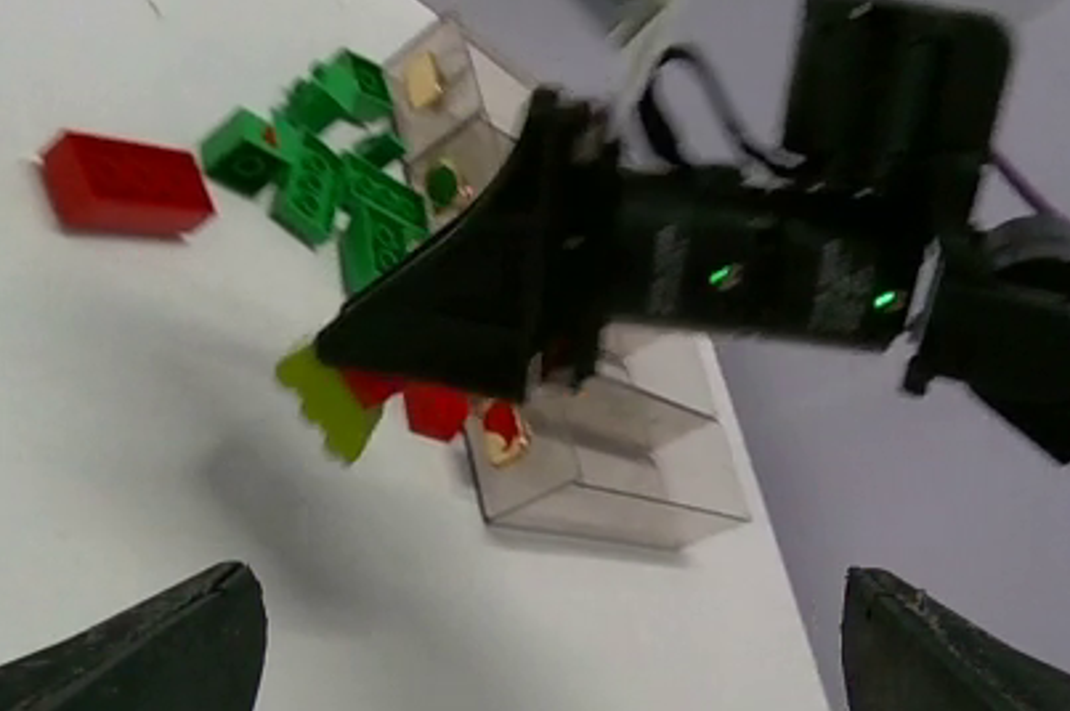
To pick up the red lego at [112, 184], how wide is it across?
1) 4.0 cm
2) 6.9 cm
1
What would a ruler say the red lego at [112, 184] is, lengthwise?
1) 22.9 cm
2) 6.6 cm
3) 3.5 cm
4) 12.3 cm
2
